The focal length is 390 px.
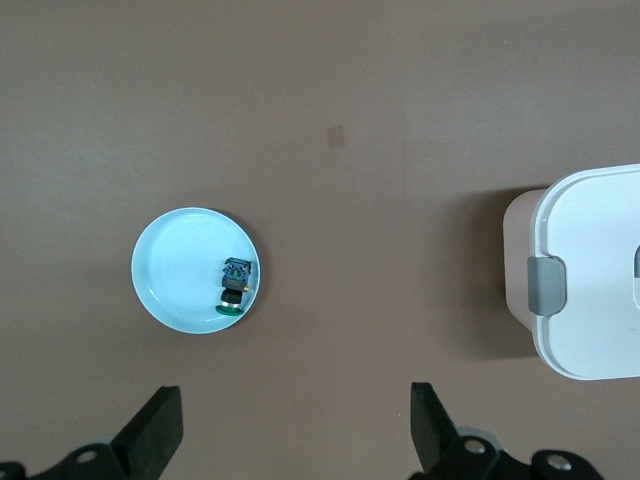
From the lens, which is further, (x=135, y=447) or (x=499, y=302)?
(x=499, y=302)

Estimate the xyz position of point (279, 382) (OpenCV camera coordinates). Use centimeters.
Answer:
(-6.7, 21.3, 59.6)

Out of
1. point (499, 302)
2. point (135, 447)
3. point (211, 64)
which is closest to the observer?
point (135, 447)

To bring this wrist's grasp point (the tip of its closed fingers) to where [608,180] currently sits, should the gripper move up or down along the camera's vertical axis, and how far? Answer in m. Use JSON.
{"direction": "up", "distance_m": 0.128}

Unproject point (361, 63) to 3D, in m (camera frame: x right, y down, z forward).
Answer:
(0.053, -0.248, 0.530)

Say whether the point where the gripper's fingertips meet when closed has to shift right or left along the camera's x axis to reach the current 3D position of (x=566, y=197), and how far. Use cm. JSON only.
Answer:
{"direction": "right", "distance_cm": 26.5}

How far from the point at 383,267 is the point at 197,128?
1.086 feet

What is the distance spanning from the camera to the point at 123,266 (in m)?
0.570

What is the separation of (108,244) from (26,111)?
0.703ft

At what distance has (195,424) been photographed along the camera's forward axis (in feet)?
1.988

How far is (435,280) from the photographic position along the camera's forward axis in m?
0.573

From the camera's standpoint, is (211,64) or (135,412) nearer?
(211,64)

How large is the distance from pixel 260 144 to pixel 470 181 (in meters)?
0.303

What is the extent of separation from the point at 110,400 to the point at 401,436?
1.508 ft

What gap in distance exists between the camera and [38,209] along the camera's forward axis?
22.00 inches

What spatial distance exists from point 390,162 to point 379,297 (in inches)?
7.76

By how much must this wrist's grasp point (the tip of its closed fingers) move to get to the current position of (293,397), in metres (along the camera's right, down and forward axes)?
(-0.036, 0.175, 0.435)

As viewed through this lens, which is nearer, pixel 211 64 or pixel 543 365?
pixel 211 64

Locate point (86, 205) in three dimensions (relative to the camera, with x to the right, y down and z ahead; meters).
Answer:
(-0.343, -0.056, 0.558)

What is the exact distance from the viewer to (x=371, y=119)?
540 millimetres

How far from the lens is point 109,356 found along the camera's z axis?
0.590 m

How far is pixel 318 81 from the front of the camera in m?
0.533

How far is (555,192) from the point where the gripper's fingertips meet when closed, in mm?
372

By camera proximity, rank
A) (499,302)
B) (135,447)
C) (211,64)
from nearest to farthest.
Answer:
(135,447)
(211,64)
(499,302)

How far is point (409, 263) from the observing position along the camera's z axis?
569 mm

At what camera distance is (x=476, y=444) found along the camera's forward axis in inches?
4.08

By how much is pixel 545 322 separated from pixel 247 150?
43.3cm
